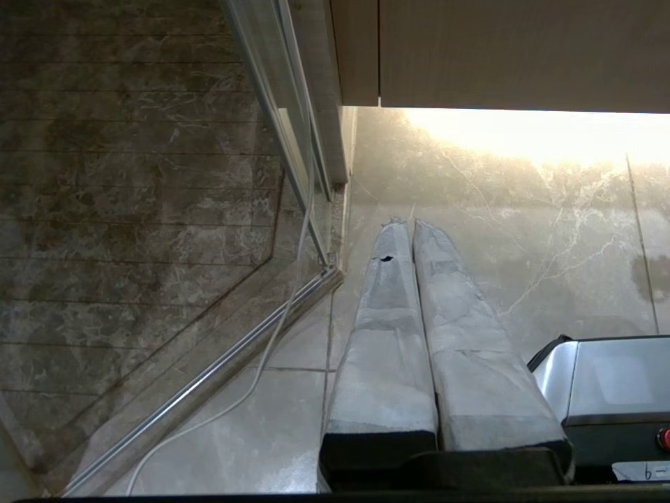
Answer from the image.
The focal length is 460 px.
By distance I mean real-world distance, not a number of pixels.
- the point at x=573, y=205 distance from the point at x=39, y=176: 41.3 inches.
- nearer to lens (the point at x=486, y=267 / the point at x=112, y=77): The point at x=486, y=267.
- point-to-point distance the point at x=252, y=334–the point at x=31, y=235: 18.9 inches.
- the point at x=39, y=176 z distance from camera: 36.6 inches.
